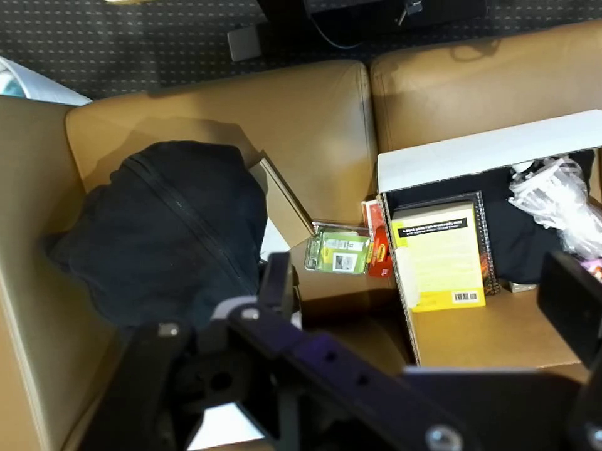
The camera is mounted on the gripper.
Quick one: depth of the black cloth at pixel x=515, y=231?
Answer: 807 millimeters
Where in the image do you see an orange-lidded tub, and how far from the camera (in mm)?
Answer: I can't spot any orange-lidded tub.
Can you see the yellow book?
Answer: Yes
